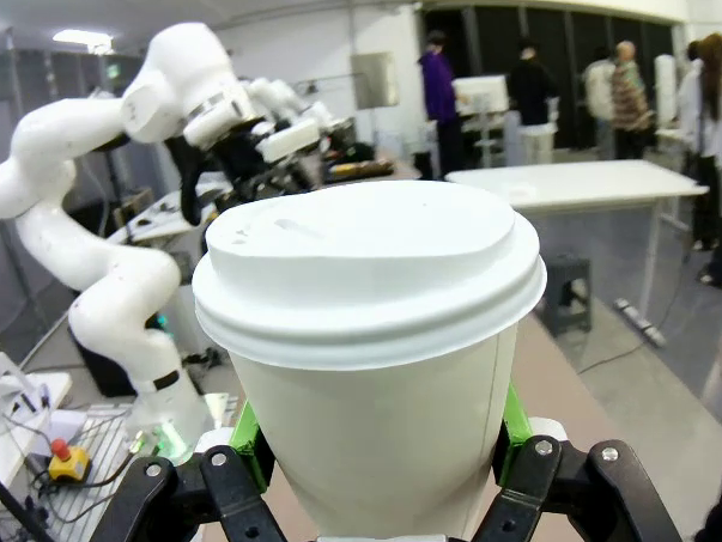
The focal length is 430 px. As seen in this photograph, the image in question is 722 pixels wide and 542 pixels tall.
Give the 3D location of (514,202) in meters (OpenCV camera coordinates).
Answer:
(0.573, -0.256, 1.554)

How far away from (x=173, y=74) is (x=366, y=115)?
5.919 m

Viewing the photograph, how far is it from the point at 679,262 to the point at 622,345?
1.341 meters

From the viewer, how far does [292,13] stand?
5.420 meters

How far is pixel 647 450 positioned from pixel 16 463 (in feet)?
6.696

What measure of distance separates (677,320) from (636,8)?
6.024 meters

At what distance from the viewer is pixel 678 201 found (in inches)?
148.27

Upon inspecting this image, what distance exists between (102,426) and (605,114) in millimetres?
5504

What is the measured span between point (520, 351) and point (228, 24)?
628.4 centimetres

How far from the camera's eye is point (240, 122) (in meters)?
0.483

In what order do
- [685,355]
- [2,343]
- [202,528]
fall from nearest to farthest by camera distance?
1. [202,528]
2. [685,355]
3. [2,343]

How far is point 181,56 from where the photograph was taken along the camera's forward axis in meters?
0.472

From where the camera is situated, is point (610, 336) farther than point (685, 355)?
Yes

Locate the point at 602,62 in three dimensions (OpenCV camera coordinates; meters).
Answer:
(2.853, -2.459, 4.182)

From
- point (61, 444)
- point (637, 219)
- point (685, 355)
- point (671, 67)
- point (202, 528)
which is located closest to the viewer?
point (202, 528)

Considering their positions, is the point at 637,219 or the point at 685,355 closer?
the point at 685,355

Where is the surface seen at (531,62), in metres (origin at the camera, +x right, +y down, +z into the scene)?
(1.657, -2.028, 3.699)

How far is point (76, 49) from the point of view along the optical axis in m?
3.563

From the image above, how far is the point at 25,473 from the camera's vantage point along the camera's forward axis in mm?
705

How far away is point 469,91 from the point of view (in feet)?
14.711

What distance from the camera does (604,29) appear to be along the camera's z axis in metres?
5.692

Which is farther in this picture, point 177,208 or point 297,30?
point 297,30

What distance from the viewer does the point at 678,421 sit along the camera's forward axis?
146.2 centimetres
